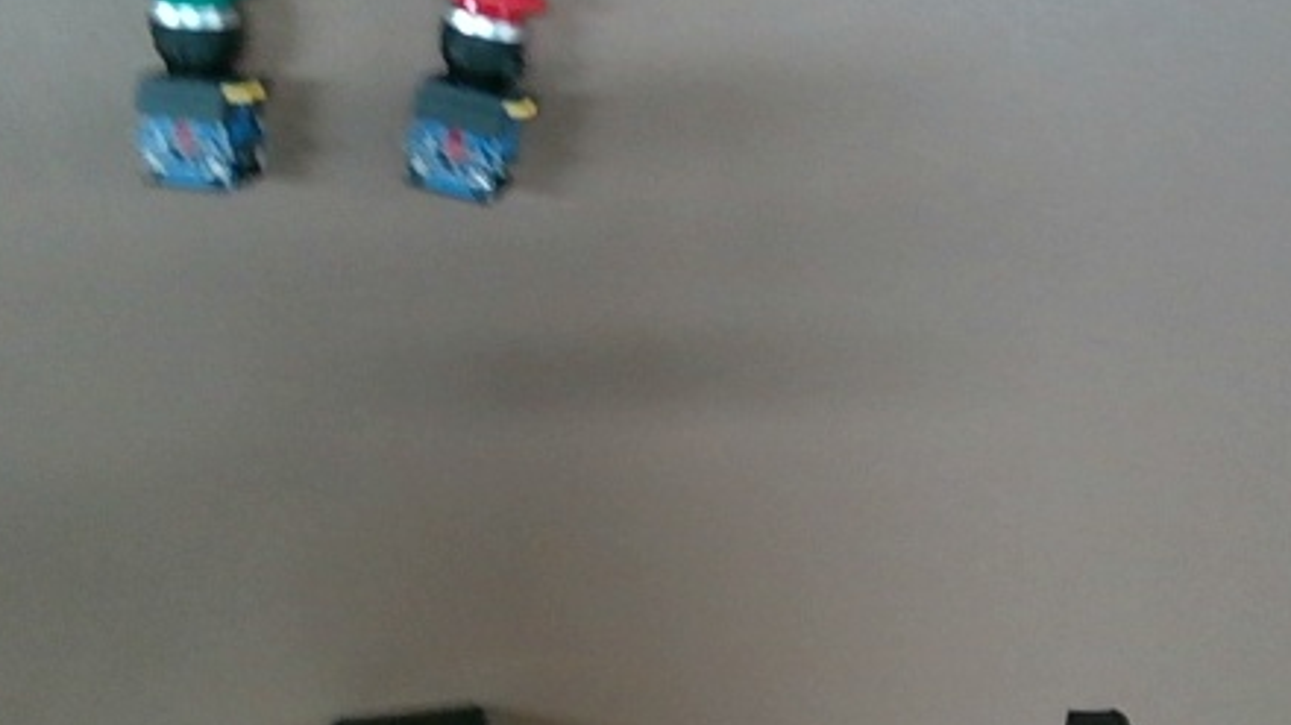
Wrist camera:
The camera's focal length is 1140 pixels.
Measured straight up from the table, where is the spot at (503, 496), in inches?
About 0 inches.
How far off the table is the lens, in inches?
About 17 inches.
